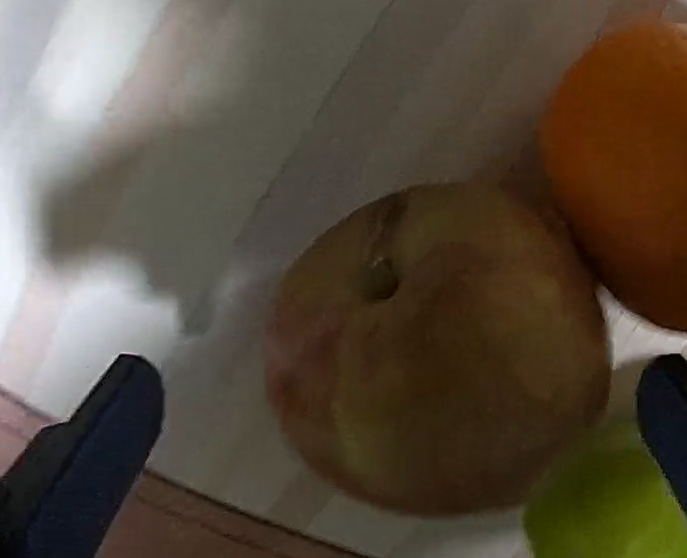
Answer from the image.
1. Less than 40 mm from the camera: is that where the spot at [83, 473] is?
No.
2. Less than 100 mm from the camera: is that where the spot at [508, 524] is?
No.
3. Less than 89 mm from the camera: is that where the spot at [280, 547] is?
No.
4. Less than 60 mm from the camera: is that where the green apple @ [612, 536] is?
No.
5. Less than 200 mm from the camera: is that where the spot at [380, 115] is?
Yes.
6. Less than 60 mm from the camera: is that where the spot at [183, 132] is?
No.
